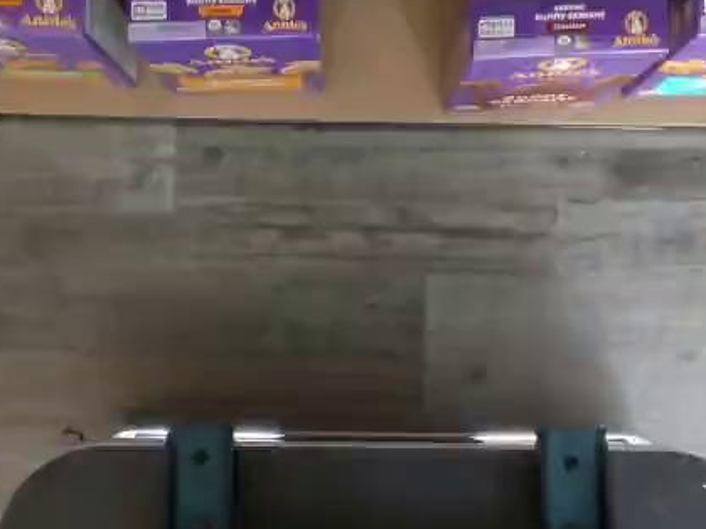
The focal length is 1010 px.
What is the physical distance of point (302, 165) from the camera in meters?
0.993

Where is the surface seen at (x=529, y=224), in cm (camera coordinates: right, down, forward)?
(17.2, -3.8, 99.5)

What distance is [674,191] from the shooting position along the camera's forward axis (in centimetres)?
99.7

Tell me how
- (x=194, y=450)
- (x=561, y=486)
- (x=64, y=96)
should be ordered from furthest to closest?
(x=64, y=96)
(x=561, y=486)
(x=194, y=450)

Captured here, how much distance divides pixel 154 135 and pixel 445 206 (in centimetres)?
29.3

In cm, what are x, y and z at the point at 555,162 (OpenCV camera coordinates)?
(19.5, -9.8, 99.7)

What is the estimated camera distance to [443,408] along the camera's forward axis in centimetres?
99.2

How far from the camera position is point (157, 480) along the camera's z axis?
0.647m

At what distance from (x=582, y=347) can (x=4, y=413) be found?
56.8cm

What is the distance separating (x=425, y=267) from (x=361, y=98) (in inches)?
7.07

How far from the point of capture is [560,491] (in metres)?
0.687

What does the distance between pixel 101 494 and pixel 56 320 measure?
374 mm

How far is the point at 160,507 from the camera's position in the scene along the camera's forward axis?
64.6cm

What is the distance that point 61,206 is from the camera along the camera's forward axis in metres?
0.988

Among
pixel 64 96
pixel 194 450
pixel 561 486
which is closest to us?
pixel 194 450

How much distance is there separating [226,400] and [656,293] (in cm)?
42.9

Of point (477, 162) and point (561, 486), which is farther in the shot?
point (477, 162)

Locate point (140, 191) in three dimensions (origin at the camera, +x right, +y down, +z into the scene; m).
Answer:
(-0.208, -0.072, 0.990)

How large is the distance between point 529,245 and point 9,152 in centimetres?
51.6

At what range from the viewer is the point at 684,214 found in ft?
3.271

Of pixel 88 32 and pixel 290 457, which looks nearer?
pixel 290 457

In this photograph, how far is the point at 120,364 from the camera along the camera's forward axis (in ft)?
3.236
